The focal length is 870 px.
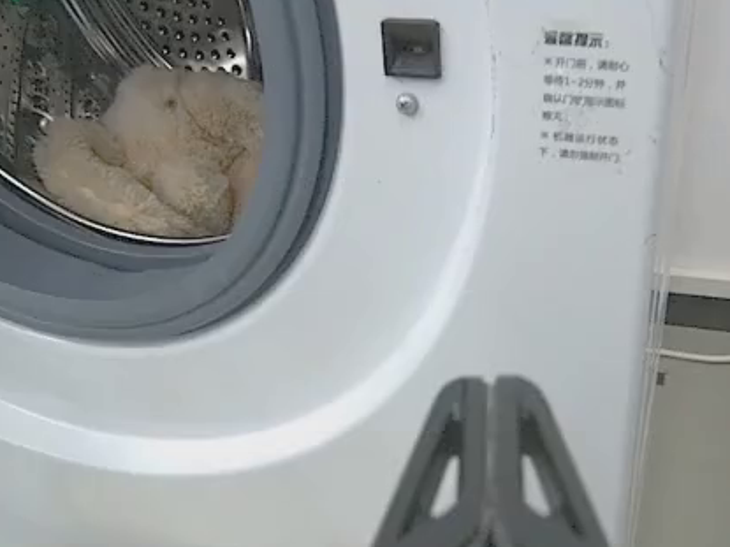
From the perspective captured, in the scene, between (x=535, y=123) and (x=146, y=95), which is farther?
(x=146, y=95)

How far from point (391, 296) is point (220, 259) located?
86 mm

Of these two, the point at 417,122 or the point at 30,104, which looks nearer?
the point at 417,122

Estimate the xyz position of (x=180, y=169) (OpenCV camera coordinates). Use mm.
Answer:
(-125, -69, 612)

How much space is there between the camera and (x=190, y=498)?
0.51 meters

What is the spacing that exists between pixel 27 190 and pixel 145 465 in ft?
0.65

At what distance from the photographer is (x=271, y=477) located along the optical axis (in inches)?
18.55

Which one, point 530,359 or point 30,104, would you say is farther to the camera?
point 30,104

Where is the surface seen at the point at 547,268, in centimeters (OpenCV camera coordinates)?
(7.2, -0.2, 33.9)

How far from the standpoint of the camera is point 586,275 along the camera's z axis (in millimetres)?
334

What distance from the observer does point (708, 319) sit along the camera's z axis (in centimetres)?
93.0

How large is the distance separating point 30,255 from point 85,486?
0.468 feet

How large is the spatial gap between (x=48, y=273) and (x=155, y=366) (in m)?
0.09

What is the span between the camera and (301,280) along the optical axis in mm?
418

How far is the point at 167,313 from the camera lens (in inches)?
18.07

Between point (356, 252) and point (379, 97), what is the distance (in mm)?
75

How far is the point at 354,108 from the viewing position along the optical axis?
0.36 m

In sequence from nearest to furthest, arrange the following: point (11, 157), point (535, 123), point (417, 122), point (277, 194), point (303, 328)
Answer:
point (535, 123), point (417, 122), point (277, 194), point (303, 328), point (11, 157)

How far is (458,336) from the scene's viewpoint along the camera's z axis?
0.37 metres

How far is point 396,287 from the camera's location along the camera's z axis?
396 mm

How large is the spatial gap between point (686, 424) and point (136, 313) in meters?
0.58

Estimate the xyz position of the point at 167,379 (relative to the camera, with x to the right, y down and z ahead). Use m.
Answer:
(-0.109, 0.059, 0.489)

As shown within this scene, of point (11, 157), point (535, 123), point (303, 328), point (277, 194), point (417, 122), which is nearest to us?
point (535, 123)
